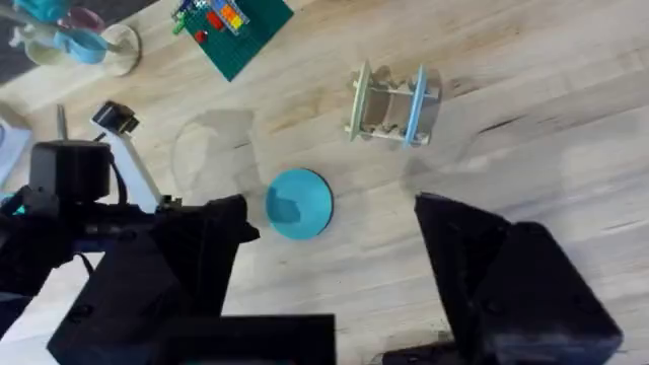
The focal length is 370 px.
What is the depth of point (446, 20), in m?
0.54
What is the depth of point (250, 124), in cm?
63.5
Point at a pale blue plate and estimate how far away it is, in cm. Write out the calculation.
Pixel: (298, 198)
Opposite edges: (299, 169), (299, 238)
Apparent size = 238 - 169 = 69 px
Real size ~ 11.1 cm
Distance = focal length * real size / apparent size = 370 * 11.1 / 69 = 59.5 cm
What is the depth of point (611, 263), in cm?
47.8
